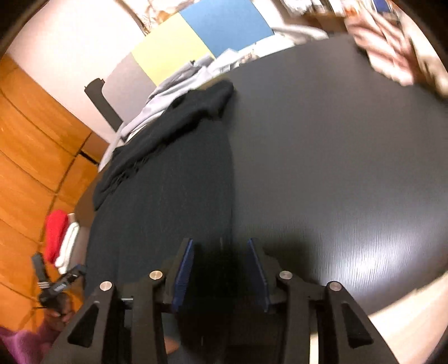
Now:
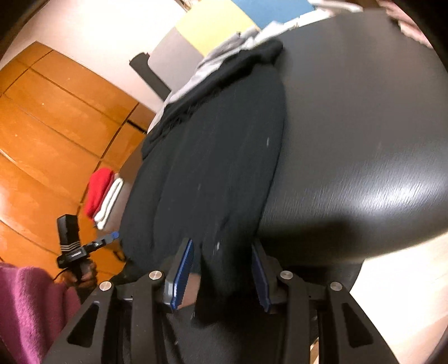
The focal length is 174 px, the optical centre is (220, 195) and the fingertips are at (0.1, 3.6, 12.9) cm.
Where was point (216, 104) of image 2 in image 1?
[162, 160]
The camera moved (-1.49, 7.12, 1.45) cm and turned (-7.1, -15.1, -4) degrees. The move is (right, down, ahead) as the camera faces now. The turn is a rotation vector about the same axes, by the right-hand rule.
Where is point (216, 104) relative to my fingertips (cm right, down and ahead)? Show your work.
Same point in image 1: (162, 160)
Lens distortion: too large to triangulate
Estimated depth: about 27.6 cm
Right of the camera: about -0.6 cm
Down from the camera: about -16.0 cm
Offset = (right, down, depth) - fingertips = (-0.6, -16.0, 27.6) - (0.1, 3.6, 12.9) = (-0.7, -19.6, 14.7) cm
Between the fingers? no
